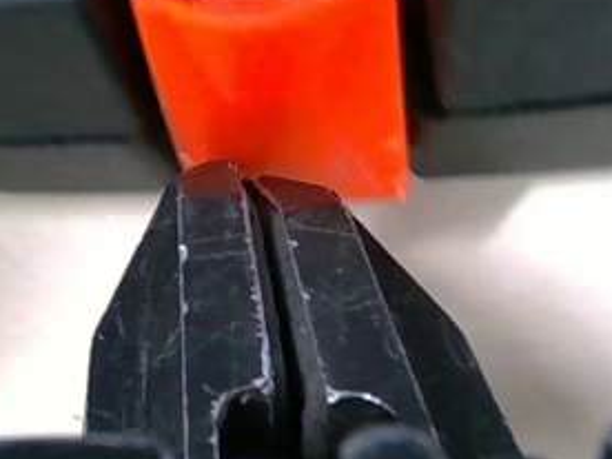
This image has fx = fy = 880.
Q1. So how far away from us is the small orange latch located at [278, 65] in this picture?
A1. Estimated at 8.9 centimeters.

Q2. So how far away from us is the spot at [342, 307] in this picture?
A2. Estimated at 7.7 centimeters.

Q3. So how far away from us is the spot at [471, 18] in this picture?
A3. Estimated at 8.2 centimeters.

Q4. So how far away from us is the spot at [446, 435] in this picture?
A4. Estimated at 6.7 centimeters.

